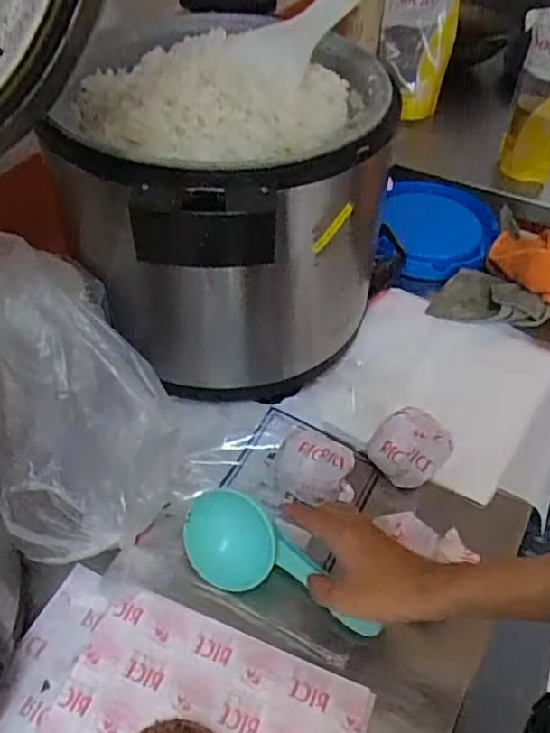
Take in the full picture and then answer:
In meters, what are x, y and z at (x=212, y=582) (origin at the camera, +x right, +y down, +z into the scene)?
(-0.060, 0.209, 0.596)

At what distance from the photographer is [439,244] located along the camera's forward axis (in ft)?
3.06

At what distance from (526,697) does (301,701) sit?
1.773ft

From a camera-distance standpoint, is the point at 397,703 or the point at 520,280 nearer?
the point at 397,703

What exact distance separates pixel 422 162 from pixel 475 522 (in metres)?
1.01

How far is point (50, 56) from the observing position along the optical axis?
38.6cm

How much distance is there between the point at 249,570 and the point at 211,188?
1.156 feet

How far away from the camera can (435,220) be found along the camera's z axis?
961 mm

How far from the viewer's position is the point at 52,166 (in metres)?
0.56

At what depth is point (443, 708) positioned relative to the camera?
533 millimetres

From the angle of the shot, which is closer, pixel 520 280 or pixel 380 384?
pixel 380 384

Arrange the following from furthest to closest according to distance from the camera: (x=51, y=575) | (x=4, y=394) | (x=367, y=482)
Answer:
(x=367, y=482)
(x=51, y=575)
(x=4, y=394)

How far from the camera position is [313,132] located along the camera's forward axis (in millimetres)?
622

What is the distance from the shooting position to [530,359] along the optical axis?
84.1cm

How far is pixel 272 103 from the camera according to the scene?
598 millimetres

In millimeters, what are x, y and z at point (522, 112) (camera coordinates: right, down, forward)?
(441, -453, 1132)

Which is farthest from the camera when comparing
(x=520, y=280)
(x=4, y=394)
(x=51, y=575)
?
(x=520, y=280)

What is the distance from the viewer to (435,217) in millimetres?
974

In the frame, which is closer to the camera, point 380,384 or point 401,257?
point 380,384

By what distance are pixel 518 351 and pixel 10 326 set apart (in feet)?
2.10

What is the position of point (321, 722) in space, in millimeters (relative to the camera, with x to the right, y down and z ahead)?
(39, 298, 514)

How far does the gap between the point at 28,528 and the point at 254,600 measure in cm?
21.8

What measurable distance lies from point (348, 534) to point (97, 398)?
0.23 m
